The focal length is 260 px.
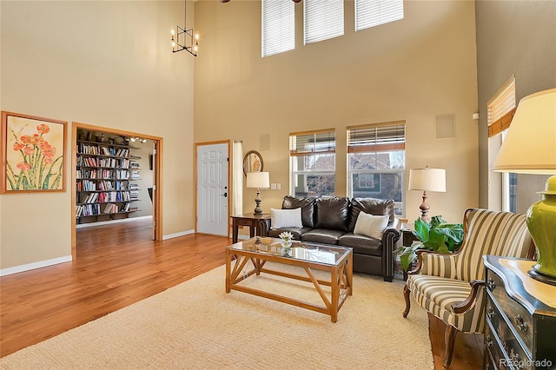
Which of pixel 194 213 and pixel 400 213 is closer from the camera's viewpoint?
pixel 400 213

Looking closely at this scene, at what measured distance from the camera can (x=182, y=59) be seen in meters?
5.72

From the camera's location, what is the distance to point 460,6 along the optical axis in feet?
12.0

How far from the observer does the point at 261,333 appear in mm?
2002

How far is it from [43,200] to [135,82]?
249 cm

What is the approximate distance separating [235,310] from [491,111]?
12.0 feet

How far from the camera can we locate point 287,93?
4.89 metres

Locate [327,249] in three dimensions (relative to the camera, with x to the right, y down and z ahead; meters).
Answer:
(0.53, 0.69, 2.78)

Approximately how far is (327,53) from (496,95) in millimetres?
2663

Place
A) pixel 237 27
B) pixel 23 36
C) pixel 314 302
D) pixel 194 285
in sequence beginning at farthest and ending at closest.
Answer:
pixel 237 27
pixel 23 36
pixel 194 285
pixel 314 302

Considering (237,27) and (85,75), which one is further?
(237,27)

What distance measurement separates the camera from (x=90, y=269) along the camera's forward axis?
350cm

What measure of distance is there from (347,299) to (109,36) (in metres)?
5.43

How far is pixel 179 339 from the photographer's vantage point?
1937 millimetres

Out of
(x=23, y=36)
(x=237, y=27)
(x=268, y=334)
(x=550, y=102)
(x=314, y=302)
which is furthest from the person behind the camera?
(x=237, y=27)

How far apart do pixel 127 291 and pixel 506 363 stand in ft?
10.2

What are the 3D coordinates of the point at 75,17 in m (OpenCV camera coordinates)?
(-3.10, -2.56, 3.98)

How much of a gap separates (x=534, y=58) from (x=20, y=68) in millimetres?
5592

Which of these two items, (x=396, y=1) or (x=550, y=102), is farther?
(x=396, y=1)

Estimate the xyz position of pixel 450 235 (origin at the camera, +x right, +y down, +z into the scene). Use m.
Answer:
(1.58, 0.46, 2.38)

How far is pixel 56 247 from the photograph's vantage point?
3814mm

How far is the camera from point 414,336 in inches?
77.5

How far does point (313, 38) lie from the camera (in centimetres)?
474
